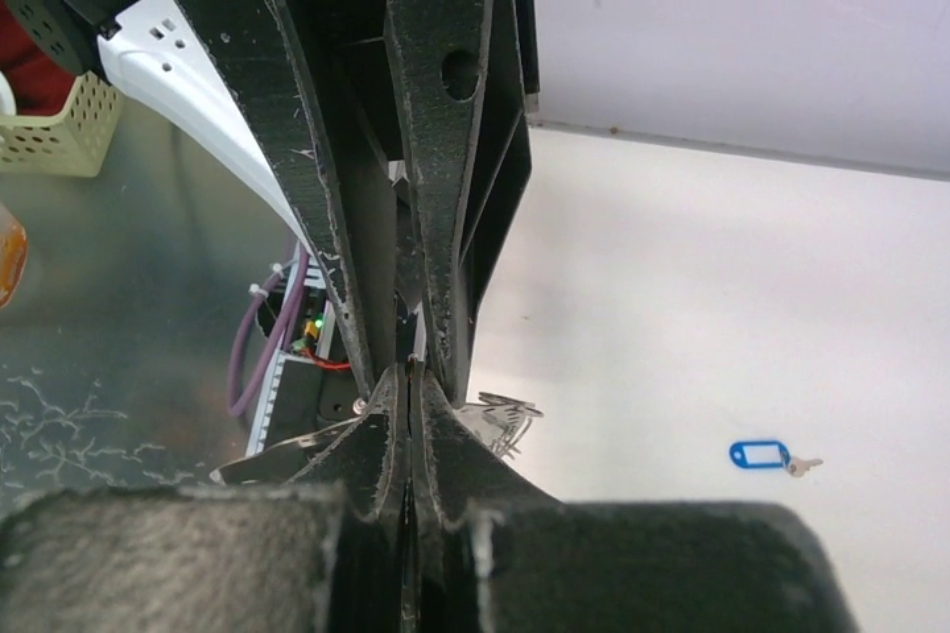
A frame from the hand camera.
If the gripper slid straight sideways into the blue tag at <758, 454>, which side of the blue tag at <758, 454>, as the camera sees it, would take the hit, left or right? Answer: left
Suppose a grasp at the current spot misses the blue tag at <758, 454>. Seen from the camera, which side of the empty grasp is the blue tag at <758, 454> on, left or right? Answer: right
